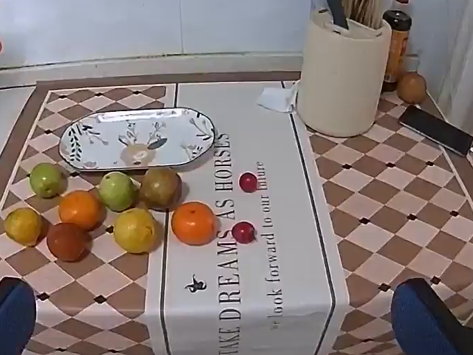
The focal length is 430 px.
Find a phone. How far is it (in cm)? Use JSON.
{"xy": [435, 130], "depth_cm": 77.8}
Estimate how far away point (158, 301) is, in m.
0.541
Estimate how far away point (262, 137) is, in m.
0.779
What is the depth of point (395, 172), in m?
0.707
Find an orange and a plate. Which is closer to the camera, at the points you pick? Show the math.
Orange: pixel (193, 223), depth ≈ 59.5 cm
Plate: pixel (139, 138), depth ≈ 77.5 cm
Compare the depths: 59.5 < 77.5
Closer: orange
